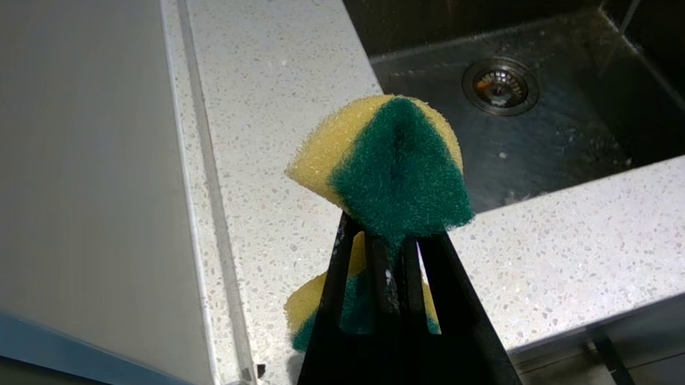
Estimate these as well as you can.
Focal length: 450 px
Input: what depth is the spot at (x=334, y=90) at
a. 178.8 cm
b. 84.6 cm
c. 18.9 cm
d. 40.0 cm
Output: d.
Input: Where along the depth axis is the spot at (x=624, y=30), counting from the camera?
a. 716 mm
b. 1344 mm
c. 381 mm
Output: a.
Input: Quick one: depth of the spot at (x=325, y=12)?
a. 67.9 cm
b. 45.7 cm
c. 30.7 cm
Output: b.
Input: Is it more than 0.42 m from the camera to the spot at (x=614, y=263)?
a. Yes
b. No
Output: b.
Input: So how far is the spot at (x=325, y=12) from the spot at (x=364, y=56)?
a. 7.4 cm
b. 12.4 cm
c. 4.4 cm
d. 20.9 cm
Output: a.
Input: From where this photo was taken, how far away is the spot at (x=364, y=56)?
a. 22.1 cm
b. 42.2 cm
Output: b.
